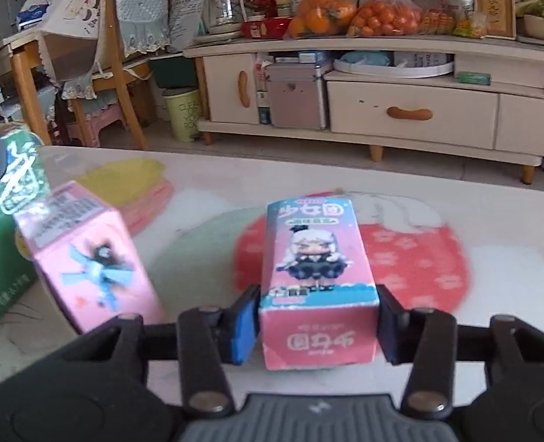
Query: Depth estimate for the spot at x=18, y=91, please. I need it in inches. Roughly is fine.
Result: 50
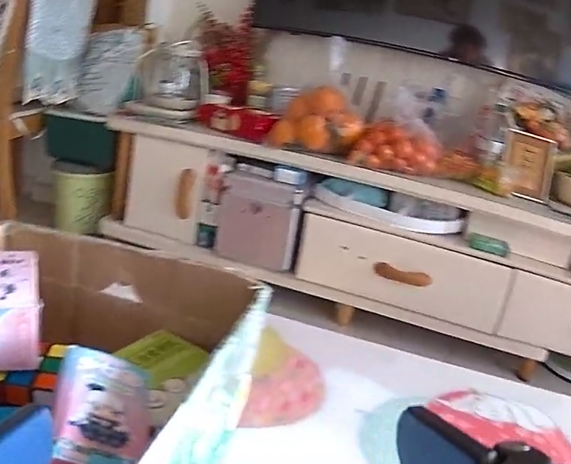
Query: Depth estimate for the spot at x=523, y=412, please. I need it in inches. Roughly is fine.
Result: 16
